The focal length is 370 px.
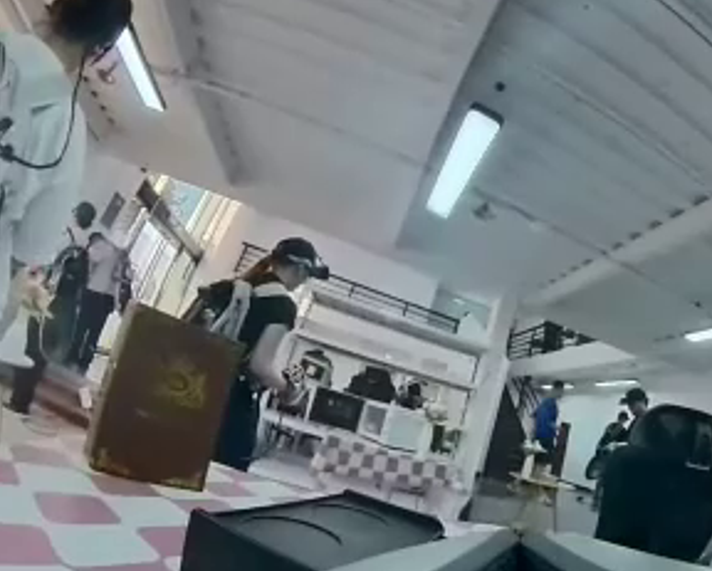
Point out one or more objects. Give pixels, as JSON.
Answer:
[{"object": "ribbed white ceiling", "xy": [352, 3]}]

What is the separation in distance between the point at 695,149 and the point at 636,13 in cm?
97.0

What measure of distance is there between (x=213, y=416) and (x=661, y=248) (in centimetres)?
314.0

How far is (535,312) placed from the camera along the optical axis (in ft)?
14.311

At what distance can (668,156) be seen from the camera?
1.754 meters

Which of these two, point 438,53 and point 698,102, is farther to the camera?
point 438,53

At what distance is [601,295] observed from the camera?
11.634ft

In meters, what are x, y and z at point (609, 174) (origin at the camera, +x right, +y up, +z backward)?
(1.683, 0.864, -2.182)

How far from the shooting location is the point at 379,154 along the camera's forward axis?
10.422 feet

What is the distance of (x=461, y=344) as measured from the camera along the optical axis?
12.960ft

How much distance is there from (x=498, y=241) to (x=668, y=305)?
6.810 feet

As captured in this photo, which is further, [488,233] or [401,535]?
[488,233]

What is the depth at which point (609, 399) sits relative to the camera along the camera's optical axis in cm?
397.6

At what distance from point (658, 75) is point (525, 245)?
221.9 centimetres

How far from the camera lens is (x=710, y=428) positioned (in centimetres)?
69.0

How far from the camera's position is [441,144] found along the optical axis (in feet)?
9.199

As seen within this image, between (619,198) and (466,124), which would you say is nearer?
(466,124)

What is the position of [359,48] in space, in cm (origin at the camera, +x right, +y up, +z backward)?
(-7.8, 149.3, -232.9)
